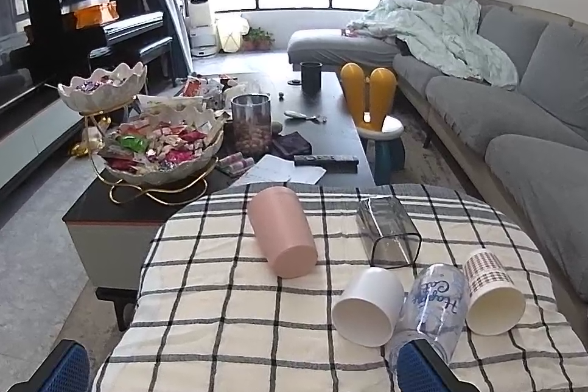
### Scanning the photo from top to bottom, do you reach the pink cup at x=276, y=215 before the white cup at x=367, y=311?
yes

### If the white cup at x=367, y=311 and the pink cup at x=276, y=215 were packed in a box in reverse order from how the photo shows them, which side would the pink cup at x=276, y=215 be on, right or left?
right

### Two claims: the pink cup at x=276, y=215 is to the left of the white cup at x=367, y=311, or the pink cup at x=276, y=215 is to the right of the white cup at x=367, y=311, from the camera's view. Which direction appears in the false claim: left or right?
right

